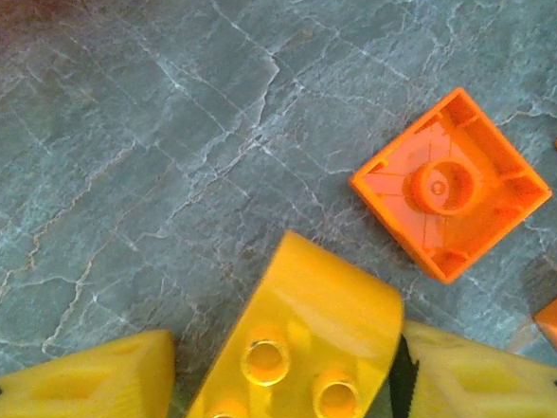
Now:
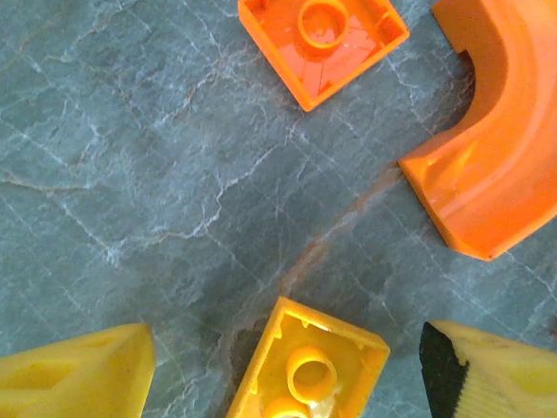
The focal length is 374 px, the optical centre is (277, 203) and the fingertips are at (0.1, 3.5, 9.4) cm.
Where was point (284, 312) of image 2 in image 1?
out of view
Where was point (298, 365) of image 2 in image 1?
out of view
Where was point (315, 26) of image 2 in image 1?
[434, 182]
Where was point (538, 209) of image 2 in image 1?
out of view
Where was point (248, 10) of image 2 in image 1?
[366, 185]
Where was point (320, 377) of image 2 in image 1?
out of view
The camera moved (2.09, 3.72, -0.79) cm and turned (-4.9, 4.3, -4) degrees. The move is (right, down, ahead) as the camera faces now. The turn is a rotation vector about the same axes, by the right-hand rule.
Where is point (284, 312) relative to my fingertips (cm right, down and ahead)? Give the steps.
Match in image 1: out of view, so can't triangulate
Depth by eye ≈ 9.6 cm
Right of the camera = (x − centre x) × depth / focal length = (284 − 277) × 9.6 / 374 = 0.2 cm
Down from the camera = (y − centre y) × depth / focal length = (312 − 203) × 9.6 / 374 = 2.8 cm
Offset = (right, down, depth) − fingertips = (0.2, 2.8, 9.6) − (0.1, 3.5, 9.4) = (0.1, -0.7, 0.2) cm
Between the fingers? maybe
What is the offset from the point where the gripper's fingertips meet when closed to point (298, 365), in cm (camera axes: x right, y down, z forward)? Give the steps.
Match in image 1: out of view, so can't triangulate
Depth by eye ≈ 9.7 cm
Right of the camera = (x − centre x) × depth / focal length = (298 − 277) × 9.7 / 374 = 0.5 cm
Down from the camera = (y − centre y) × depth / focal length = (365 − 203) × 9.7 / 374 = 4.2 cm
Offset = (right, down, depth) − fingertips = (0.5, 4.2, 9.7) − (0.1, 3.5, 9.4) = (0.4, 0.7, 0.3) cm
Between the fingers? yes
